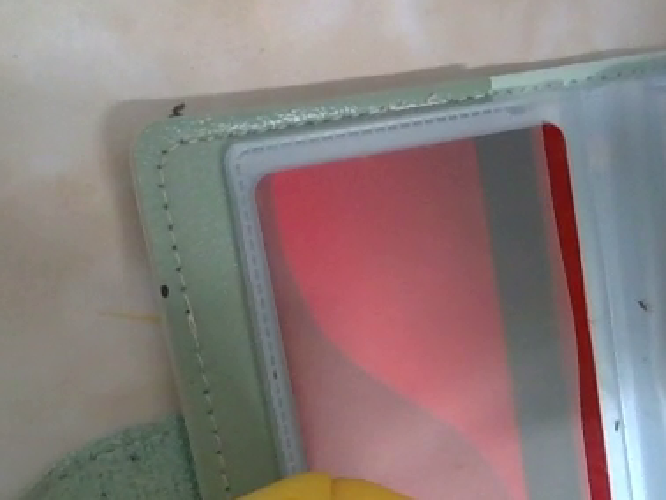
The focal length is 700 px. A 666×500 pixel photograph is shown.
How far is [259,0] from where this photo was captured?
4.05 inches

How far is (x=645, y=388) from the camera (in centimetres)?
12.6

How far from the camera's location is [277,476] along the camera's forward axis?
10.3 cm

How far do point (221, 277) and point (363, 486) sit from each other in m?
0.035

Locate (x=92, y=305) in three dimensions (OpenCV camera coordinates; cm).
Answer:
(-3.3, 0.8, 9.6)

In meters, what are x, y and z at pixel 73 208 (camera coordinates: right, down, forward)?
(-0.035, -0.006, 0.094)

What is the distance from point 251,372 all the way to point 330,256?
0.069 feet

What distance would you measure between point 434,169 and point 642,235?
43 mm

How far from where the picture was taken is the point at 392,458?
0.358 ft

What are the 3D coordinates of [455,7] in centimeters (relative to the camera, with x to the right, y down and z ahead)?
(2.0, -4.0, 11.5)

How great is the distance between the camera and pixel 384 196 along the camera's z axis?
0.355ft

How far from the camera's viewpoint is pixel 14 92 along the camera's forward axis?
91 millimetres

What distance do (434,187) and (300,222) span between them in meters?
0.023

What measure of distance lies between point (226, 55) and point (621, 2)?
0.247 feet

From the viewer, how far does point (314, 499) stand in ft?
0.270

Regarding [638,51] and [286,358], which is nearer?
[286,358]

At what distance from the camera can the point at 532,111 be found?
11.7 cm

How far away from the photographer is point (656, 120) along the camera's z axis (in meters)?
0.125

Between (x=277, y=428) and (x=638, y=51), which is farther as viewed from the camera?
(x=638, y=51)

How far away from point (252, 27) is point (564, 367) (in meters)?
0.077
